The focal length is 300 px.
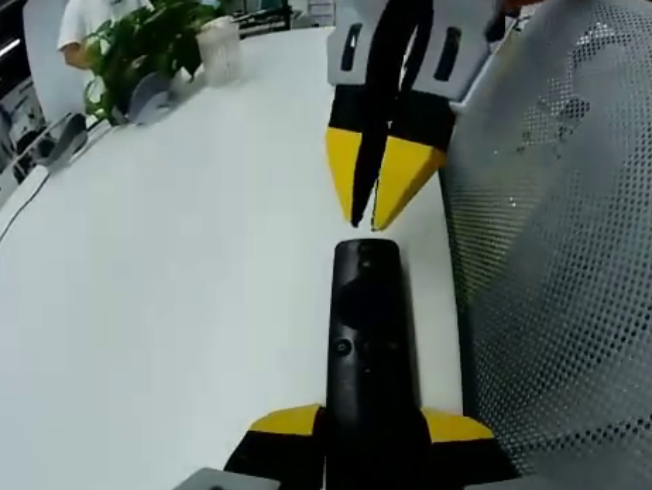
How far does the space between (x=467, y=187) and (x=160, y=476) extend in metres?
0.27

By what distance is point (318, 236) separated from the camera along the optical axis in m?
0.20

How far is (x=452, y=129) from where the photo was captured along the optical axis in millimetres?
110

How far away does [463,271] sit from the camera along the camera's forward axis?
0.17 metres

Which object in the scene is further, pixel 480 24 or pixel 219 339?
pixel 219 339

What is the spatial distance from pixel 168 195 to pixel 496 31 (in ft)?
0.94

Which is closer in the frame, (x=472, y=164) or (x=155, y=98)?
(x=472, y=164)

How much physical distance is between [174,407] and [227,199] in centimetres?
16.5

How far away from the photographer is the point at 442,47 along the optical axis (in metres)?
0.10

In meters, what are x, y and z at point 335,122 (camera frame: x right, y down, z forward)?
(0.003, -0.058, 0.133)

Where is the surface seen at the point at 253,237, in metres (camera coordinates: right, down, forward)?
(-0.051, -0.005, 0.204)

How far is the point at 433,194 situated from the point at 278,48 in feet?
2.79

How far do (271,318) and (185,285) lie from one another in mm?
70

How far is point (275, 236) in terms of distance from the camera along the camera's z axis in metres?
0.20

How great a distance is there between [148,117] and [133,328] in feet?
1.54

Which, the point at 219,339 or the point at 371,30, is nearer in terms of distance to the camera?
the point at 371,30

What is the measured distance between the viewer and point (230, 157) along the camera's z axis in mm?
291

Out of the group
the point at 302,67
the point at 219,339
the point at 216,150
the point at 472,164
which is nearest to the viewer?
the point at 219,339

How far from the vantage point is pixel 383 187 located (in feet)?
0.43

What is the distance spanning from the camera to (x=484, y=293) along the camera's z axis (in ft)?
0.48

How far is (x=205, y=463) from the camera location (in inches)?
4.19

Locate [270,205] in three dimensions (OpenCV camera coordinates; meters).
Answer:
(-0.043, -0.030, 0.226)

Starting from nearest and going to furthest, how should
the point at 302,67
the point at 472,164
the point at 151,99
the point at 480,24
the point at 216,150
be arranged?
the point at 480,24 → the point at 472,164 → the point at 216,150 → the point at 151,99 → the point at 302,67
